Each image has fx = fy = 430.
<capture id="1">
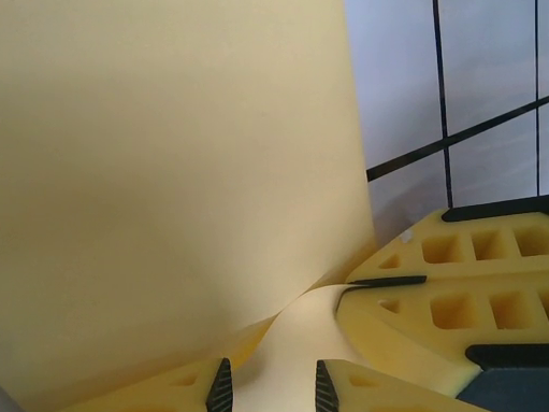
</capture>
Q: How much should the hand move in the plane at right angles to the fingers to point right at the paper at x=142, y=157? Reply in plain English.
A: Adjust 3cm left and 5cm up.
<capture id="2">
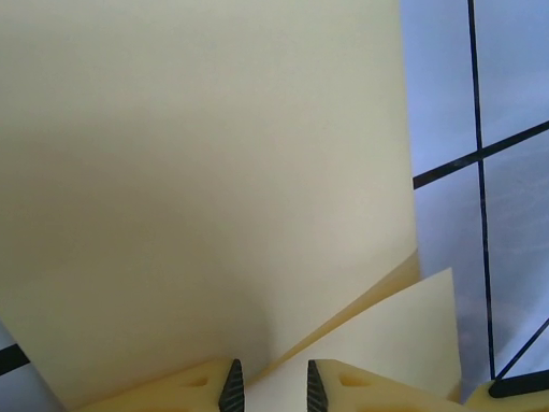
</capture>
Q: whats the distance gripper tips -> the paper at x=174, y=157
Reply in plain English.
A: roughly 5cm
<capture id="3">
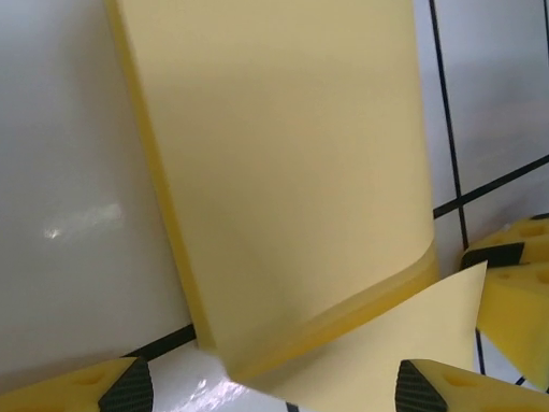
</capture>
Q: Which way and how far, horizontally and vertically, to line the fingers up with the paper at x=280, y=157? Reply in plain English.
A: Jog 0cm right and 4cm up.
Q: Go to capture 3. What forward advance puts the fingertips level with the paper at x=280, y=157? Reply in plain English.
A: About 5cm along the axis.
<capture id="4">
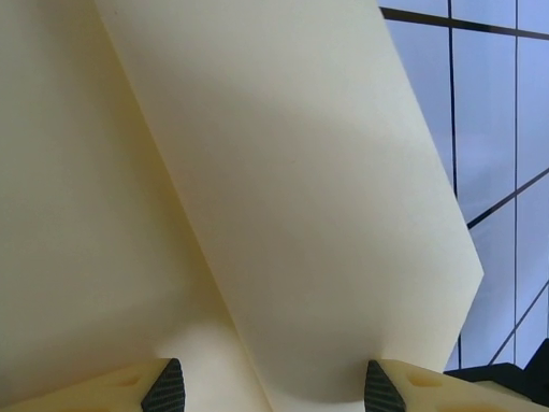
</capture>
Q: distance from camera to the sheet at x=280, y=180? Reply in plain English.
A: It's about 9cm away.
